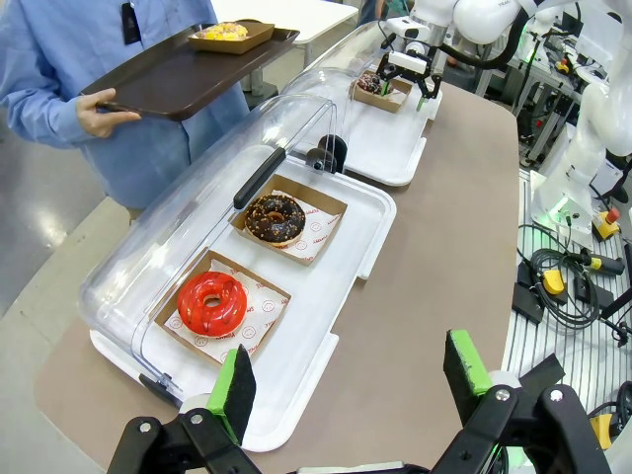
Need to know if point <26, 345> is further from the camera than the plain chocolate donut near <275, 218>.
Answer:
yes
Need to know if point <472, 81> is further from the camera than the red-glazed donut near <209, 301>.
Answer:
yes
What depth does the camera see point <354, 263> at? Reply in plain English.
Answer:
Along the camera's viewing axis, point <354, 263> is 53.8 centimeters out.
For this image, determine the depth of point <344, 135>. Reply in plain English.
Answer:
Looking through the camera, point <344, 135> is about 70.8 centimeters away.
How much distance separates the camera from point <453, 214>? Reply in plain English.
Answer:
Point <453, 214> has a depth from the camera of 63.6 centimeters.
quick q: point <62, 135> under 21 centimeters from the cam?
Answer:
no
